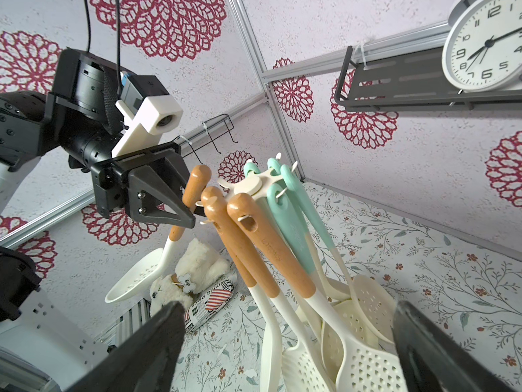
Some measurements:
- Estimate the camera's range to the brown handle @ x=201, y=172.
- 22.0cm
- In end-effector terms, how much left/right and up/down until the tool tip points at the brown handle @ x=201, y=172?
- 8.8cm left, then 0.2cm up
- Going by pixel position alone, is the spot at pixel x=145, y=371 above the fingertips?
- no
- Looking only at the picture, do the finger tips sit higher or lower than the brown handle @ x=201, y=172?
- lower
